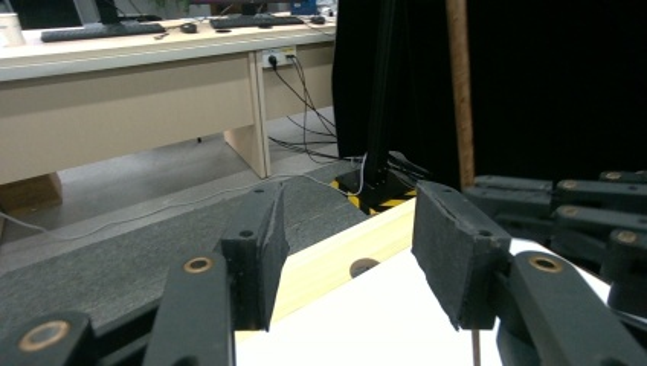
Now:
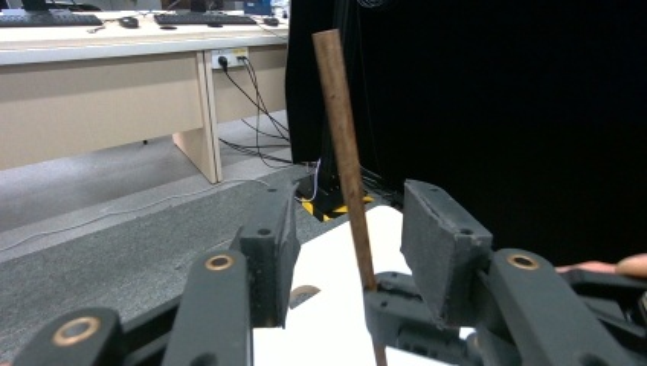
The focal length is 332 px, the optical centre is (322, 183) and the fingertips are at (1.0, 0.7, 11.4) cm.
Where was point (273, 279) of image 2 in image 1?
[418, 152]
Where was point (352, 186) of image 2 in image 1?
[463, 94]
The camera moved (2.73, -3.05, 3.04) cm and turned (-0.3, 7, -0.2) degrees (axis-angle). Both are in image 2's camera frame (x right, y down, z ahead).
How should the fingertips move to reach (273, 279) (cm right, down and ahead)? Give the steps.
Match in image 1: (418, 152)
Lens distortion: small
Corrected for the turn = (418, 152) rotated by (0.3, -7, 0.2) degrees = (375, 151)
Disparity in y = 151 - 279 = -128 px
Pixels from centre = 151 - 183 = -32 px
Depth = (focal length * move down - pixels from centre * move ahead) / disparity = (332 * (-3.05) - (-32) * 3.04) / (-128) = (-1012.6 - (-97.28)) / (-128) = -915.32 / (-128) = 7.2 cm
Right of the camera = (x - centre x) * depth / focal length = (273 - 322) * 7.2 / 332 = -1.1 cm
Down from the camera = (y - centre y) * depth / focal length = (279 - 183) * 7.2 / 332 = 2.1 cm
From the fingertips = (right, down, depth) - fingertips = (-1.1, 2.1, 7.2) - (1.0, 0.7, 11.4) = (-2.1, 1.4, -4.2) cm
Would the fingertips close on that exact spot? maybe
